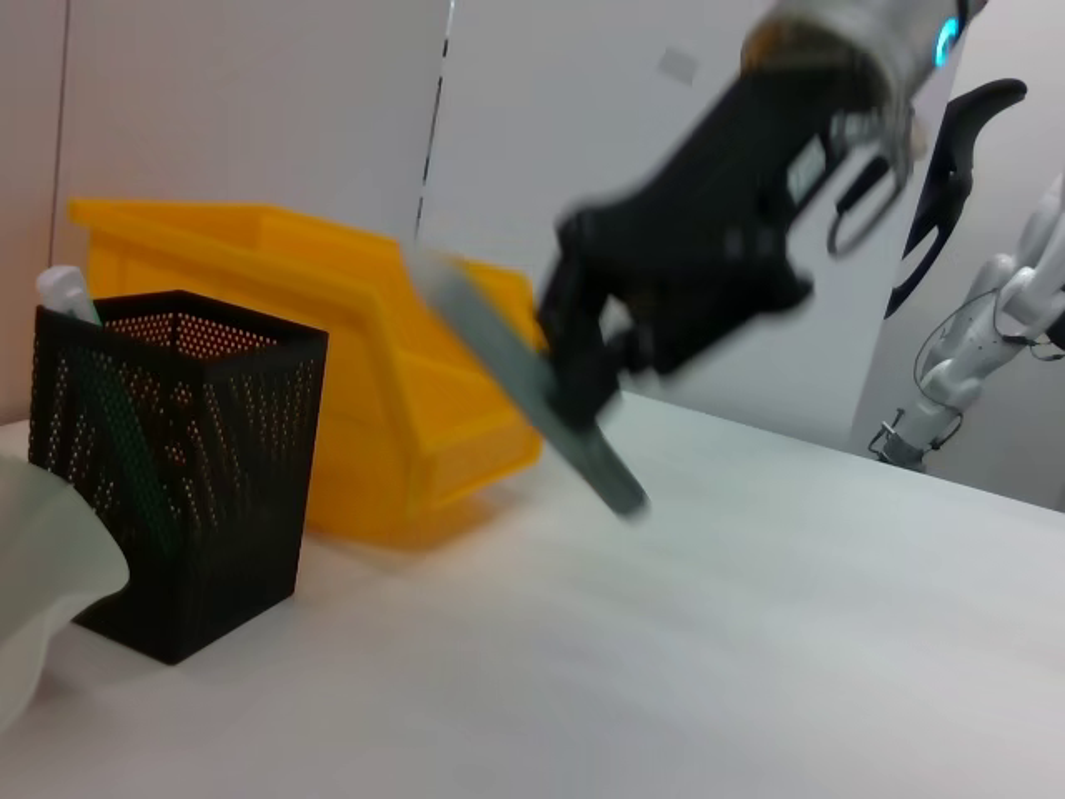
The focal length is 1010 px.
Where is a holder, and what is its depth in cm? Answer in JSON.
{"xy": [183, 466], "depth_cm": 33.1}
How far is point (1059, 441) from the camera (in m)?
2.336
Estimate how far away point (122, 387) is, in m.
0.332
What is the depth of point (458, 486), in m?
0.469
